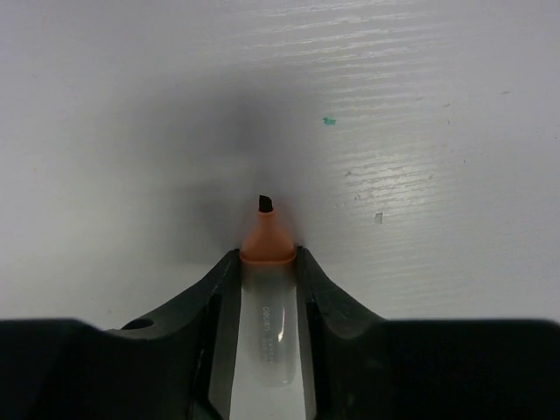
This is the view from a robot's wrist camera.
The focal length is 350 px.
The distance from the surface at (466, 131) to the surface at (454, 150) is 0.3 in.
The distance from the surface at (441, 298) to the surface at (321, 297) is 3.8 in.
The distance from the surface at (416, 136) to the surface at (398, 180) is 0.7 in.
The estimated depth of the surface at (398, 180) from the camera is 5.3 in.
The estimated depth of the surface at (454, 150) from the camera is 5.0 in.
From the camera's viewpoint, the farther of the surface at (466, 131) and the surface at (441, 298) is the surface at (441, 298).
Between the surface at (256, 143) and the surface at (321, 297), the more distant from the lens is the surface at (256, 143).
